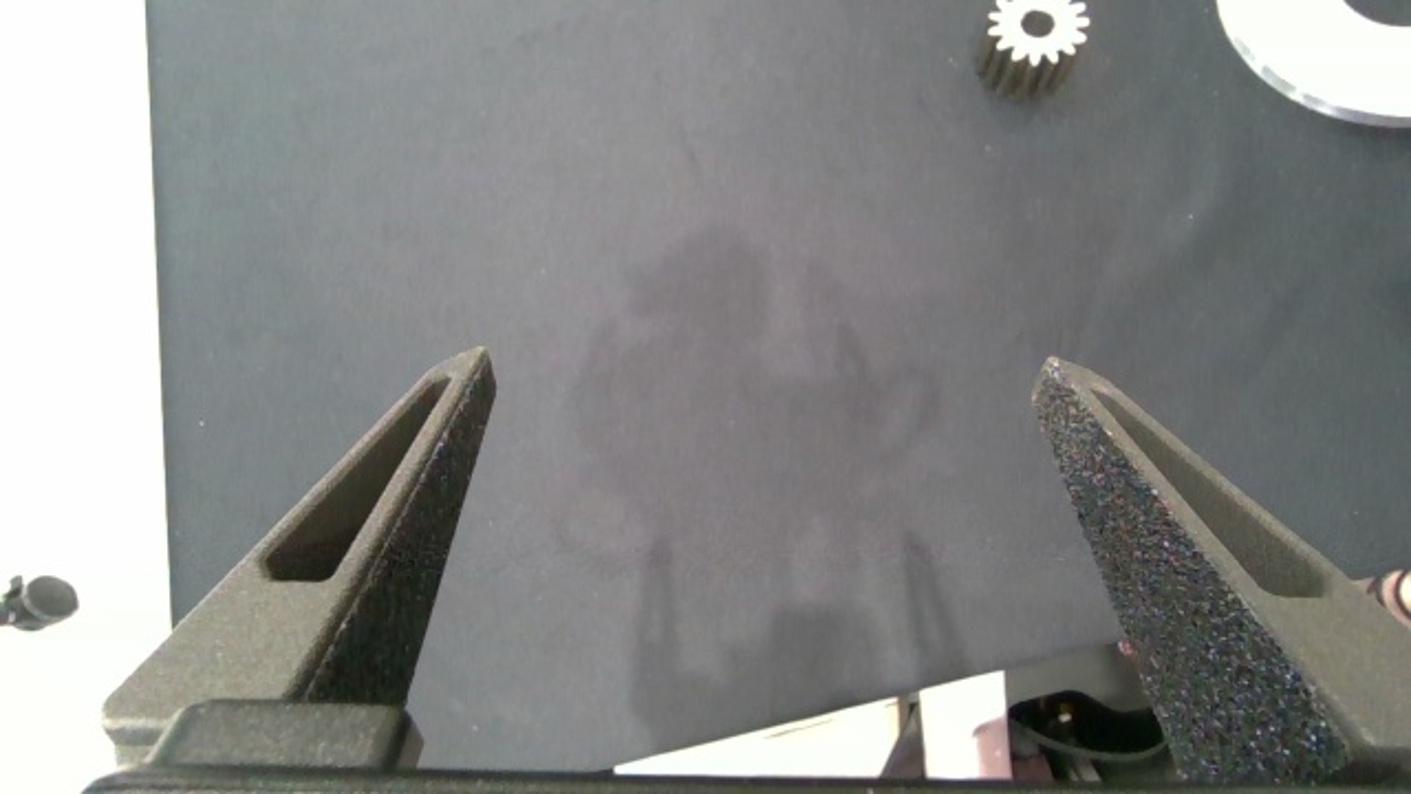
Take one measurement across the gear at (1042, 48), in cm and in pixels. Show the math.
Physical size ≈ 3.8 cm
Opposite edges: (984, 48), (1076, 48)
Apparent size = 1076 - 984 = 92 px
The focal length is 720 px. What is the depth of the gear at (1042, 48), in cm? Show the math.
Distance = focal length · physical size / apparent size = 720 · 3.8 / 92 = 29.7 cm
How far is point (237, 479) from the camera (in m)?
0.330
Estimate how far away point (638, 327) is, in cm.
32.7
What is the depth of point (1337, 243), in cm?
30.1
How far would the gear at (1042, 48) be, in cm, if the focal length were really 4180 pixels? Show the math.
Distance = focal length · physical size / apparent size = 4180 · 3.8 / 92 = 172.7 cm
